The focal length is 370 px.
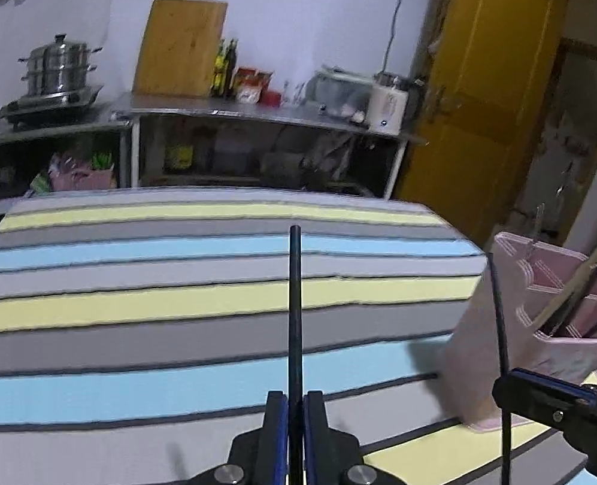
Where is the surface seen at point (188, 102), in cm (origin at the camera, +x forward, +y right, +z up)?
(128.5, -40.8, 54.5)

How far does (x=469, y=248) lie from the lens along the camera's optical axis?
1.967ft

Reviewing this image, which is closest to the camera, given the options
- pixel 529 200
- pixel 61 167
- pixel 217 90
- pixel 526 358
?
pixel 526 358

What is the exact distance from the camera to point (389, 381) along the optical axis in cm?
29.6

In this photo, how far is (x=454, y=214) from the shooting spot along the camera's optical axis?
186.8cm

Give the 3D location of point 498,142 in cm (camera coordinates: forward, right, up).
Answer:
(171.0, 104.8, 57.2)

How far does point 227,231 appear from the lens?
477mm

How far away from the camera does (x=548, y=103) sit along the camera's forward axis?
276.7cm

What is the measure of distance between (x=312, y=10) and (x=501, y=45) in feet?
2.940

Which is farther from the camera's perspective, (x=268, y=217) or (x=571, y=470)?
(x=268, y=217)

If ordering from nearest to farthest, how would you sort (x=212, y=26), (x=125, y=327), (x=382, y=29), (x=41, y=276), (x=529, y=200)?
(x=125, y=327) → (x=41, y=276) → (x=212, y=26) → (x=382, y=29) → (x=529, y=200)

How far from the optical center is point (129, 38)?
1.266 metres

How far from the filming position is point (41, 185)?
103.5cm

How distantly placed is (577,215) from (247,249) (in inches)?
123.18

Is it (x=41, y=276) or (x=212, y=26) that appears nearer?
(x=41, y=276)

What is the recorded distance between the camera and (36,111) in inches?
35.88

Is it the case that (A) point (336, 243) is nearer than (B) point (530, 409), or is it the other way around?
(B) point (530, 409)

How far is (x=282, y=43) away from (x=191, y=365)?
157.9 centimetres

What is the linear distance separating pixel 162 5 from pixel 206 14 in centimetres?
19.3

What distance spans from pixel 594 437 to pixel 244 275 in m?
0.351

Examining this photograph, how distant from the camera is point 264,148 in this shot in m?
1.616

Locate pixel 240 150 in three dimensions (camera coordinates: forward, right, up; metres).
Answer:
(1.573, -0.251, 0.408)

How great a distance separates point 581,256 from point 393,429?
266 millimetres
